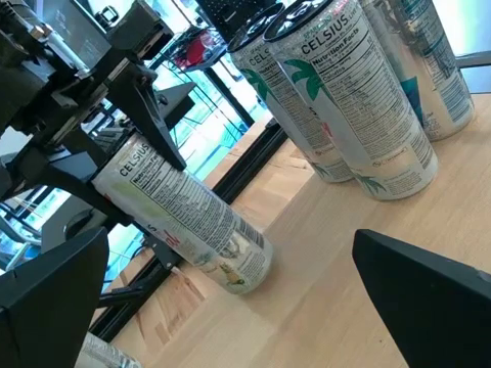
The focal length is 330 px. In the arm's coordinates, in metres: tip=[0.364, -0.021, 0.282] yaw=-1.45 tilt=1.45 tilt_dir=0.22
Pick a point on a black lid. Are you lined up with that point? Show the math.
Black lid: pixel (236, 42)
Spot straight below the gripper: below the image
Error right in the image ~ 0.034 m
Error up in the image ~ 0.196 m
Image right, in the arm's axes = (cos(yaw), sin(yaw)) = (cos(-1.45), sin(-1.45)) = (0.121, -0.993)
Image up, in the arm's axes = (-sin(yaw), cos(yaw)) = (0.993, 0.121)
Move = error right * image right + error up * image up = 0.034 * (0.121, -0.993) + 0.196 * (0.993, 0.121) = (0.199, -0.010) m
Target = tip + move = (0.364, -0.021) + (0.199, -0.010) = (0.563, -0.031) m
Length of the move = sqrt(0.199**2 + (-0.010)**2) = 0.199 m
Lined up (within 0.02 m)? 0.199 >= 0.02, so no
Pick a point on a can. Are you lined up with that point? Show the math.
Can: pixel (171, 203)
Spot straight below the gripper: below the image
Error right in the image ~ -0.069 m
Error up in the image ~ 0.117 m
Image right, in the arm's axes = (cos(yaw), sin(yaw)) = (cos(-1.45), sin(-1.45)) = (0.121, -0.993)
Image up, in the arm's axes = (-sin(yaw), cos(yaw)) = (0.993, 0.121)
Move = error right * image right + error up * image up = -0.069 * (0.121, -0.993) + 0.117 * (0.993, 0.121) = (0.108, 0.083) m
Target = tip + move = (0.364, -0.021) + (0.108, 0.083) = (0.472, 0.062) m
Length of the move = sqrt(0.108**2 + 0.083**2) = 0.136 m
Lined up (within 0.02 m)? 0.136 >= 0.02, so no
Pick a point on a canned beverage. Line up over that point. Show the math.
Canned beverage: pixel (325, 47)
Spot straight below the gripper: below the image
Error right in the image ~ 0.072 m
Error up in the image ~ 0.115 m
Image right, in the arm's axes = (cos(yaw), sin(yaw)) = (cos(-1.45), sin(-1.45)) = (0.121, -0.993)
Image up, in the arm's axes = (-sin(yaw), cos(yaw)) = (0.993, 0.121)
Move = error right * image right + error up * image up = 0.072 * (0.121, -0.993) + 0.115 * (0.993, 0.121) = (0.123, -0.058) m
Target = tip + move = (0.364, -0.021) + (0.123, -0.058) = (0.487, -0.079) m
Length of the move = sqrt(0.123**2 + (-0.058)**2) = 0.136 m
Lined up before the move (within 0.02 m)? 0.136 >= 0.02, so no
